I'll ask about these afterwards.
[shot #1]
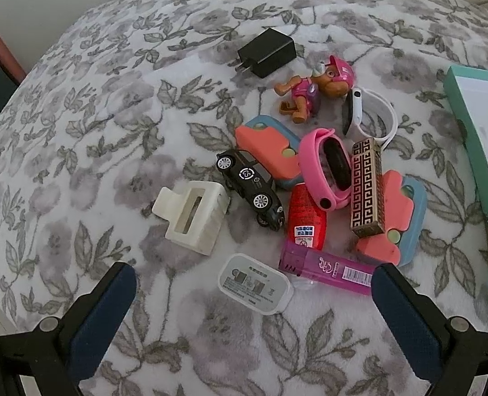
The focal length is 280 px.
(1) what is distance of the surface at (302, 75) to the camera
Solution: 27.3 centimetres.
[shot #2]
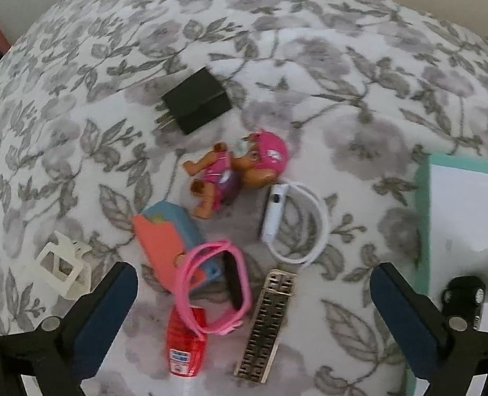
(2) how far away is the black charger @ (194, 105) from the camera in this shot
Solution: 22.3 centimetres.
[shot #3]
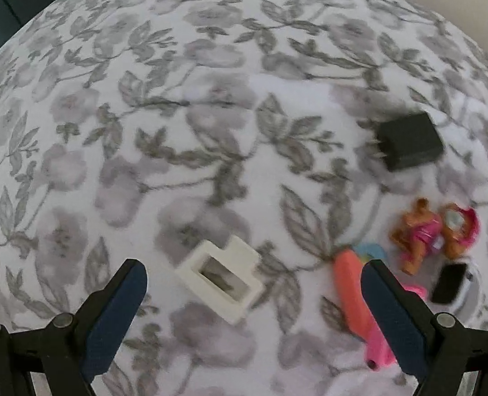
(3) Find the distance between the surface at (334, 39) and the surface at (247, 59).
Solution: 10.5 centimetres.
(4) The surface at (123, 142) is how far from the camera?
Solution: 23.5 centimetres.
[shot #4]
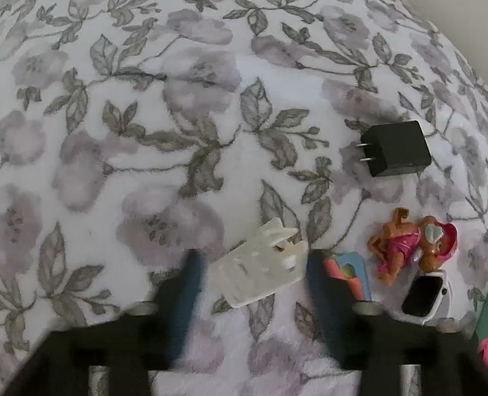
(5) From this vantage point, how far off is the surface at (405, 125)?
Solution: 20.1 centimetres.
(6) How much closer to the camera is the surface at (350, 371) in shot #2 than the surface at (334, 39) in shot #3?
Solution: 10.8 centimetres.
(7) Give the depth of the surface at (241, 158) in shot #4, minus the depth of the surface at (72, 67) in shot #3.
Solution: -7.6 centimetres.
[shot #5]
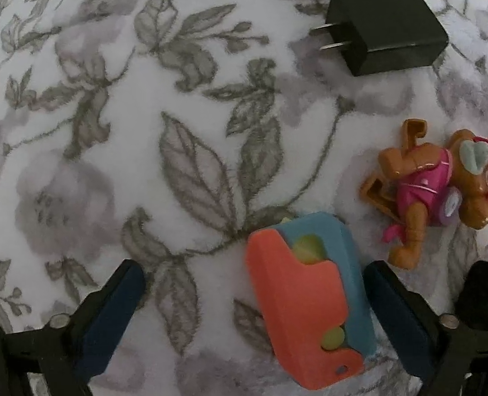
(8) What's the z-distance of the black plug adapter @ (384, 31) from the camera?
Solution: 9.6 centimetres.
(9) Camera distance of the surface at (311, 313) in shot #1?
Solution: 18.0 centimetres.
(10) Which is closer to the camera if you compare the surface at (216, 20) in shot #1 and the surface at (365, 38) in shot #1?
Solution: The surface at (365, 38) in shot #1.
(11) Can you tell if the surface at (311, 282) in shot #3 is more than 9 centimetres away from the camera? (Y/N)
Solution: Y.
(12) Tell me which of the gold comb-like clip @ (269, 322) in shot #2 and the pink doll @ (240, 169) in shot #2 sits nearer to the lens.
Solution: The gold comb-like clip.
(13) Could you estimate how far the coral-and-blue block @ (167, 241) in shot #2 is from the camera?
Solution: 19.0 centimetres.
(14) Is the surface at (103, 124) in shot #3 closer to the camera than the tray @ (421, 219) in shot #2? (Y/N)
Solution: N.
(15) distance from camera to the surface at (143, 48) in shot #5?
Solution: 12.7 centimetres.
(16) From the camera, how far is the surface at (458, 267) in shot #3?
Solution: 16.5 centimetres.
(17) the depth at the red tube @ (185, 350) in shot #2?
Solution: 16.2 centimetres.
